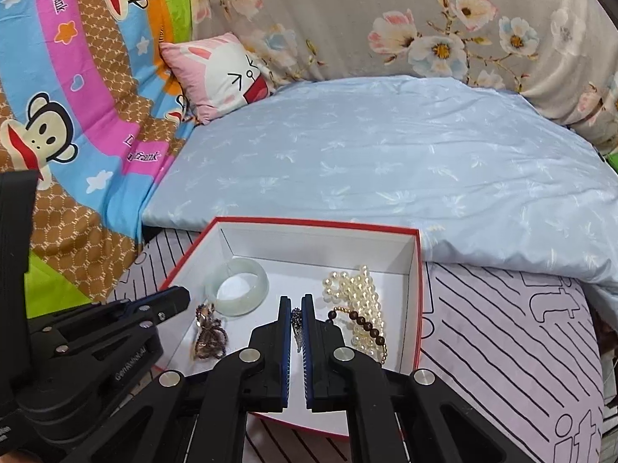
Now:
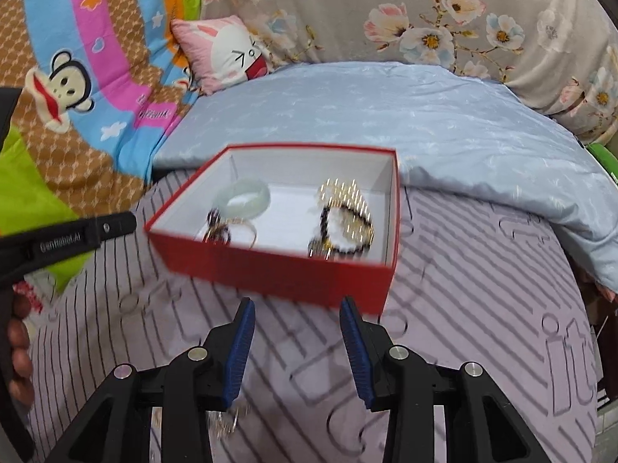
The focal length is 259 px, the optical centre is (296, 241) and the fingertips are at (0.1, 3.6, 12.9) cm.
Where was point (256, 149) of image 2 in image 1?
[249, 224]
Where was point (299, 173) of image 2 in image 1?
[302, 251]
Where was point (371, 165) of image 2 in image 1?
[388, 245]
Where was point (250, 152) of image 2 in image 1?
[243, 226]
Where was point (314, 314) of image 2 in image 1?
[314, 444]
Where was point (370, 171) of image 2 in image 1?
[386, 251]
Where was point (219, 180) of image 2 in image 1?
[211, 257]
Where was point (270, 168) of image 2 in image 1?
[267, 244]
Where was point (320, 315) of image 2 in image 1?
[320, 445]
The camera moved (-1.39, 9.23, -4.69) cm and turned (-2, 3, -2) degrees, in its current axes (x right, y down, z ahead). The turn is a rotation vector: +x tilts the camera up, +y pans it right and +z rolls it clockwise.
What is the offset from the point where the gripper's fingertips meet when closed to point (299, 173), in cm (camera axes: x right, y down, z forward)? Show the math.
In image 1: (302, 251)
Lens distortion: small
Without the rotation = (302, 251) rotated by (2, -3, 2) degrees = (288, 242)
Disparity in y = 242 - 173 = 69 px
Pixels from centre = 242 - 241 = 1 px
Depth = (focal length * move down - pixels from centre * move ahead) / disparity = (259 * 9.23 - 1 * (-4.69)) / 69 = (2390.57 - (-4.69)) / 69 = 2395.26 / 69 = 34.7 cm
Right of the camera: about 0.4 cm
Down from the camera: about -9.4 cm
From the fingertips = (right, down, depth) - fingertips = (0.4, -9.4, 34.7) - (0.1, 3.6, 12.9) = (0.3, -13.0, 21.8) cm
Is that point where the fingertips would close? no
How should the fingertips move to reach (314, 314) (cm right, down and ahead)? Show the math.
In image 1: (314, 444)
Lens distortion: too large to triangulate
Depth by eye: about 21.1 cm
Right of the camera: about 1.4 cm
Down from the camera: about 6.1 cm
From the fingertips = (right, down, depth) - fingertips = (1.4, 6.1, 21.1) - (0.1, 3.6, 12.9) = (1.3, 2.5, 8.2) cm
Is that point where the fingertips would close? no
